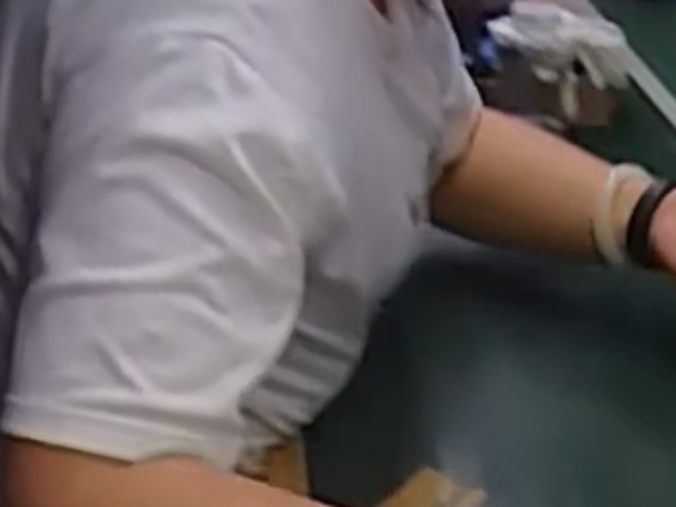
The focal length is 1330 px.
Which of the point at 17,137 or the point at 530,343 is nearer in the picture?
the point at 17,137

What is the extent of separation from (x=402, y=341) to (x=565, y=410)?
0.522ft

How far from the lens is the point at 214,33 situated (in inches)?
23.58

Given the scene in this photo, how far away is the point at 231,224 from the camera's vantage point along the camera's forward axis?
1.942 feet

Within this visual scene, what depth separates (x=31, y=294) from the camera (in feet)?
1.99

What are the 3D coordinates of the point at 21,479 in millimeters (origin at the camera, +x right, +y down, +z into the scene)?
(-132, 94, 583)

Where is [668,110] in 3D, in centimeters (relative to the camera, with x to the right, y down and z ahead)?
(32.6, -14.0, 128.4)

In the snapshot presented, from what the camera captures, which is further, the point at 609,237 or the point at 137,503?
the point at 609,237

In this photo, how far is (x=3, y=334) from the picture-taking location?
0.76 metres

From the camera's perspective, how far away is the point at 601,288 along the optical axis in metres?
0.95

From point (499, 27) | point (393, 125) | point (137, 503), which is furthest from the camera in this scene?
point (499, 27)

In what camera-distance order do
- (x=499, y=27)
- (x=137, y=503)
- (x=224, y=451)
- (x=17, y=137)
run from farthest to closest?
(x=499, y=27), (x=17, y=137), (x=224, y=451), (x=137, y=503)

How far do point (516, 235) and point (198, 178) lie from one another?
0.50 metres

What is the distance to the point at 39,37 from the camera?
64.6cm

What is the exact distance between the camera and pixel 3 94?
67.7 cm

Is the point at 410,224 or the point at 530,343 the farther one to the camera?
the point at 530,343

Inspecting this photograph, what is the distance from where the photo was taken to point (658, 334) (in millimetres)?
911

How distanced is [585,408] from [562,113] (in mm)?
408

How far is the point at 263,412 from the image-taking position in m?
0.80

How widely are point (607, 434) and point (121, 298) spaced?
43.1 cm

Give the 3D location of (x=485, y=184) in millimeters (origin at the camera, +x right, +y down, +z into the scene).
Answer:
(117, -55, 1045)

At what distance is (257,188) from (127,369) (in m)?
0.10

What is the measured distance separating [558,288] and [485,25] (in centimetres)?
37.8
